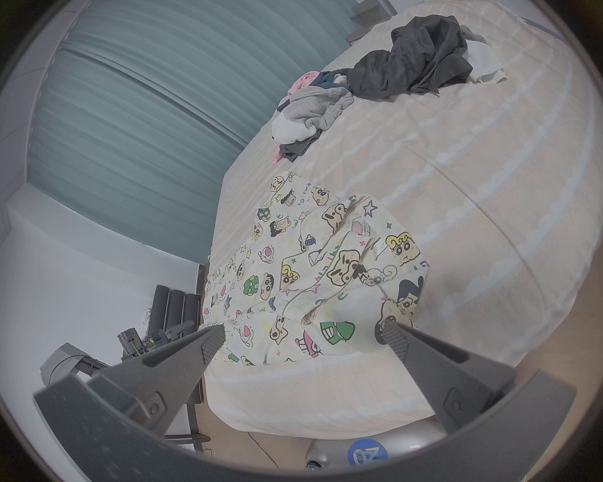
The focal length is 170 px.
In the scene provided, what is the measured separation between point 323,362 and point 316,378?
0.028 m

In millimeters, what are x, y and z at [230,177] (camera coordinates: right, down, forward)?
(-479, -427, 1043)

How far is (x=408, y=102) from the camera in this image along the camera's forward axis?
243 millimetres

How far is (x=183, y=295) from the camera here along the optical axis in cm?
167.8

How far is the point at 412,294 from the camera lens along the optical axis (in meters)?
0.140

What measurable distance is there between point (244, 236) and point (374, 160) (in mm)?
403

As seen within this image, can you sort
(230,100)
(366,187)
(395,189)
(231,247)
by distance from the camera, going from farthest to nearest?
(230,100), (231,247), (366,187), (395,189)

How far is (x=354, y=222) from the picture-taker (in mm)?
242

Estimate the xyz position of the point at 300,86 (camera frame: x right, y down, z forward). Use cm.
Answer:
(-0.1, -54.1, 46.1)

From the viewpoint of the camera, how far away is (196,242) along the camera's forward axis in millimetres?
1884

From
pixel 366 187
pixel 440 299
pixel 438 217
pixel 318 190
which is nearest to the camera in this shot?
pixel 440 299

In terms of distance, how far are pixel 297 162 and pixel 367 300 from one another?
0.416 metres

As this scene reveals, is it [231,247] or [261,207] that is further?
[231,247]

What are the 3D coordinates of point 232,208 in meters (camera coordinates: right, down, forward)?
(-0.314, -0.149, 0.725)

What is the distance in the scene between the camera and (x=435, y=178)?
0.178m

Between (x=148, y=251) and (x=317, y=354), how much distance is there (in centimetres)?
232.6

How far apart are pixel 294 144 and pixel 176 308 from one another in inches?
78.61

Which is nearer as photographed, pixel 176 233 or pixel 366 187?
pixel 366 187

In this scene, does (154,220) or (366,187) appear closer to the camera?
(366,187)

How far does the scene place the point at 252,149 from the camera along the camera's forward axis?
3.059ft

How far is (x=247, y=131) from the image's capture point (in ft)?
4.072

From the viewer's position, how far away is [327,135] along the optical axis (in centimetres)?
40.2

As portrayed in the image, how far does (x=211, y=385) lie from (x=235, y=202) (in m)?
0.685
